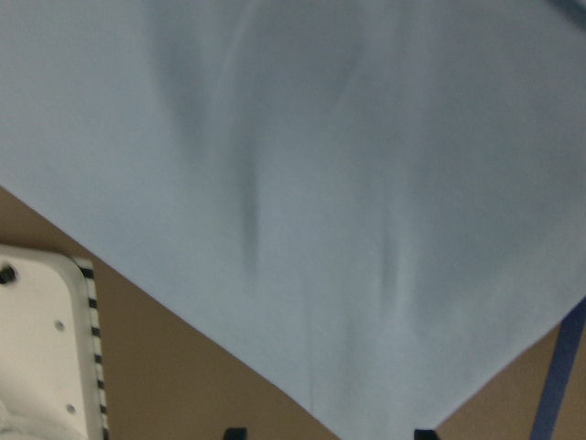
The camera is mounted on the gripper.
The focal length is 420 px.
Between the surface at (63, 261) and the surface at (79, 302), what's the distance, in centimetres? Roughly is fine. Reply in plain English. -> Straight line: 3 centimeters.
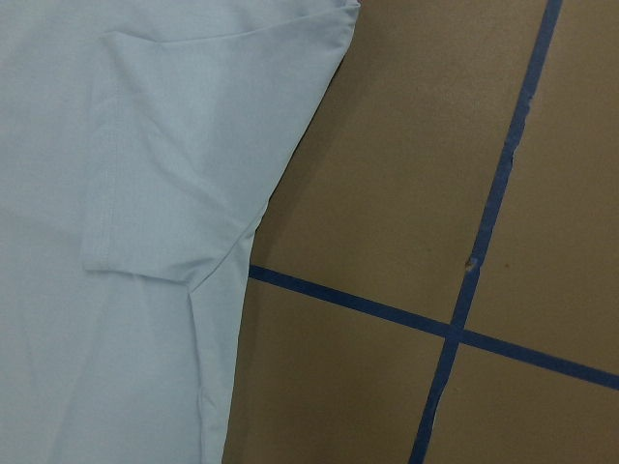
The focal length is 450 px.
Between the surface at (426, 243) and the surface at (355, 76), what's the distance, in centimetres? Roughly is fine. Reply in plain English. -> Straight line: 13 centimeters.
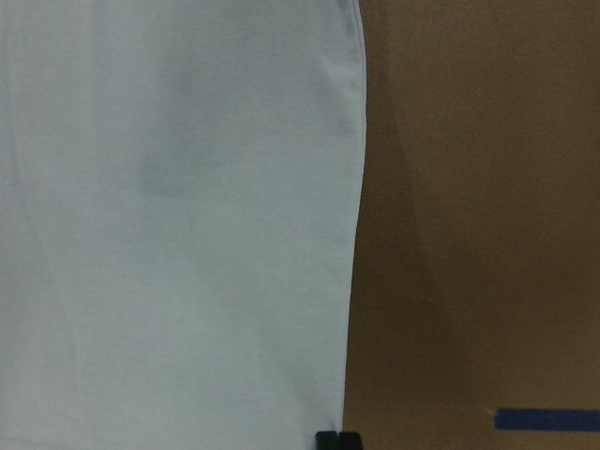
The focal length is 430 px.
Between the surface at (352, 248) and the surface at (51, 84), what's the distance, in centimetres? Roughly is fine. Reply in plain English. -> Straight line: 19 centimeters.
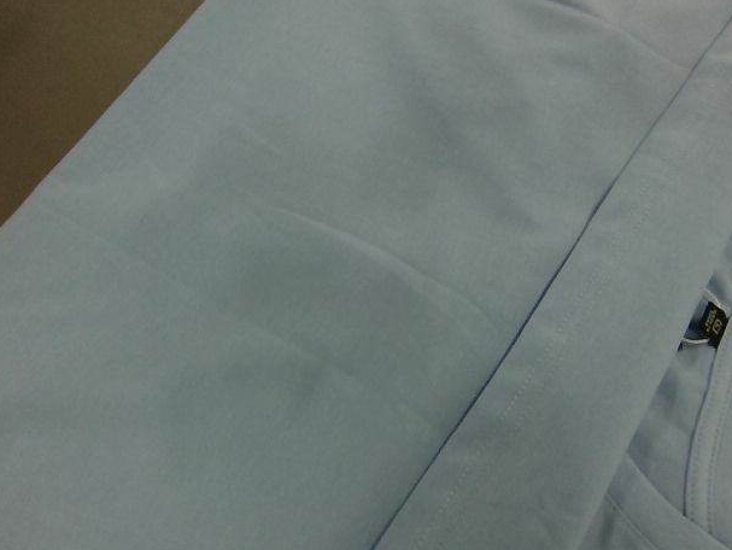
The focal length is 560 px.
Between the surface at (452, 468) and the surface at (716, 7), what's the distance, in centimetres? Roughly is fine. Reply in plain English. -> Straight line: 28 centimeters.
